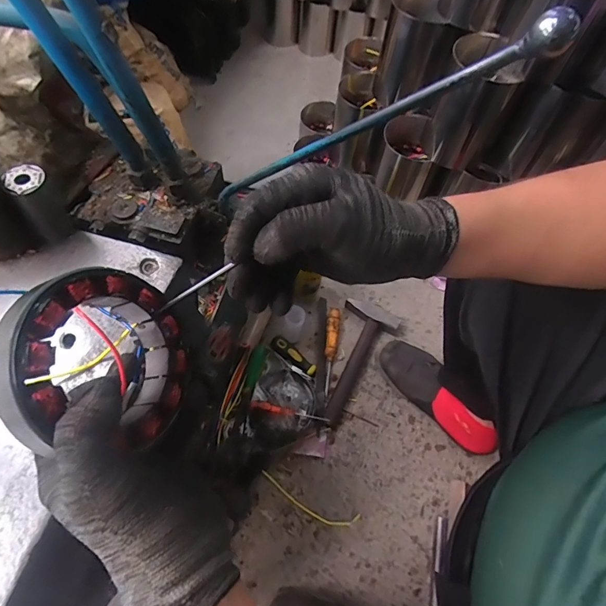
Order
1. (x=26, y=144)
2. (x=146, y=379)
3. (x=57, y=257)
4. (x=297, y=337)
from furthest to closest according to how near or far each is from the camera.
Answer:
(x=297, y=337) > (x=26, y=144) > (x=57, y=257) > (x=146, y=379)

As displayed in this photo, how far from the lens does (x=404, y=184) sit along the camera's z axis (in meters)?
0.78

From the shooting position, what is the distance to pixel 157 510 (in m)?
0.21

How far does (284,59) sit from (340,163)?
66.6 centimetres

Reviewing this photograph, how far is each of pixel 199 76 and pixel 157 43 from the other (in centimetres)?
15.6

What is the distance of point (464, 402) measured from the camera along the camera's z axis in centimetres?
68.0

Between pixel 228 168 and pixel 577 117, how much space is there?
32.00 inches

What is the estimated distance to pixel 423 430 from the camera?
31.60 inches

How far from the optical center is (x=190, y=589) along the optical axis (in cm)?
21.0

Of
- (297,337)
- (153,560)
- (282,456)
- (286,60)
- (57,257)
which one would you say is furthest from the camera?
(286,60)

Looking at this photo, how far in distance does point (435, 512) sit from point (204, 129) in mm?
1101

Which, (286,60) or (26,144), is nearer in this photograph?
(26,144)

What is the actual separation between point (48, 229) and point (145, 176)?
0.17 meters

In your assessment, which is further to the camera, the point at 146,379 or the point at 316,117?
the point at 316,117

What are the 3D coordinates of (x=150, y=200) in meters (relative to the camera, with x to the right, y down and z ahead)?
(-0.213, -0.143, 0.575)

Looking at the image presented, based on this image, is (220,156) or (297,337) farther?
(220,156)

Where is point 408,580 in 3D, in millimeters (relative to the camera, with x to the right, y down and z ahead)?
(172, 453, 682)

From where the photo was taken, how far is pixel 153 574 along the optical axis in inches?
8.12

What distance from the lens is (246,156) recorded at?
112.8 centimetres

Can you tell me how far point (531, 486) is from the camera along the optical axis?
1.135 feet

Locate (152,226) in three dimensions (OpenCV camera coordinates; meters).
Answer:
(-0.205, -0.105, 0.560)

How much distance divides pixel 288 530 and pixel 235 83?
1.20 meters

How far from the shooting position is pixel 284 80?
1.30 m
